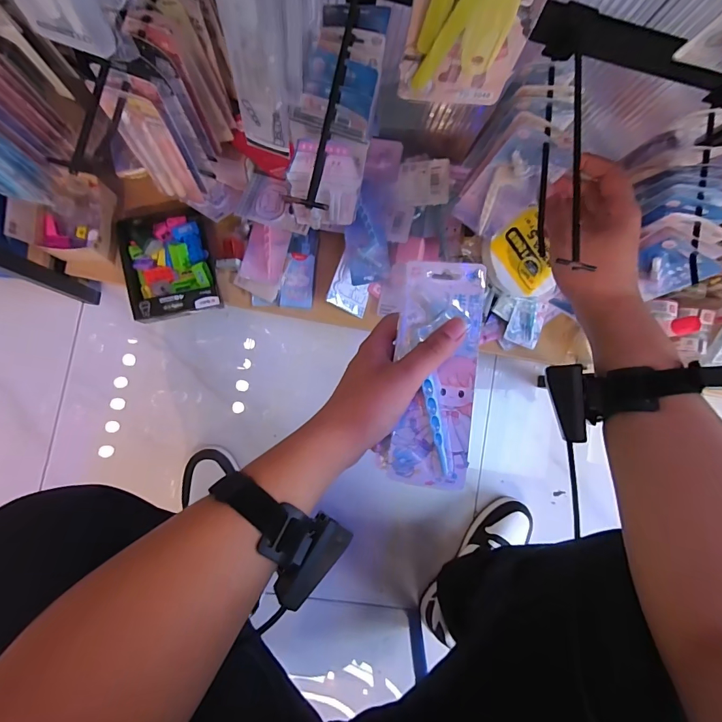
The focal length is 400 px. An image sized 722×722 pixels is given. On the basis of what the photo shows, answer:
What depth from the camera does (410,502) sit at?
78.2cm

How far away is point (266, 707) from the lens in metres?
0.34

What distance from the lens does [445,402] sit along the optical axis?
1.089 ft

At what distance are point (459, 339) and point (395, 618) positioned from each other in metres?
0.68

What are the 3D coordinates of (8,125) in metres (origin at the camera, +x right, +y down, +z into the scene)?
(-0.352, -0.236, 0.405)

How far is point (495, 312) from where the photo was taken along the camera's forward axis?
699 mm

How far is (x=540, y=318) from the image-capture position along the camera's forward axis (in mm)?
704

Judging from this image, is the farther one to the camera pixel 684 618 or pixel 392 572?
pixel 392 572

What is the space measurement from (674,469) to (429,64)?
321 millimetres

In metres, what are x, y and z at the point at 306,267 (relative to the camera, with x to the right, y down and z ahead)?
(-0.089, -0.153, 0.659)

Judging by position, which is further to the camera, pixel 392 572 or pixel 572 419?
pixel 392 572

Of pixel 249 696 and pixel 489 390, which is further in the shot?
pixel 489 390

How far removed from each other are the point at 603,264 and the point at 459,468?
21.7cm

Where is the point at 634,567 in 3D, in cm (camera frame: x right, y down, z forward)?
(21.1, 15.9, 31.2)

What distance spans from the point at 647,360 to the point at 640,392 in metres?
0.03

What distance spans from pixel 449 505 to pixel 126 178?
32.06 inches

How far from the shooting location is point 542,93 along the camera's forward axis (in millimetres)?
388

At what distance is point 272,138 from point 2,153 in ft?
1.07

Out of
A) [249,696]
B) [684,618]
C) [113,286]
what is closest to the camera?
[684,618]

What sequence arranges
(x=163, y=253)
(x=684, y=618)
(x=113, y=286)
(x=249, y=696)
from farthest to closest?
(x=113, y=286) > (x=163, y=253) > (x=249, y=696) > (x=684, y=618)

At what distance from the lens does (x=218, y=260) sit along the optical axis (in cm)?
63.3

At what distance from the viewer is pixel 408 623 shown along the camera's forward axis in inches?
29.79

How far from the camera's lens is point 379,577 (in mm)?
765
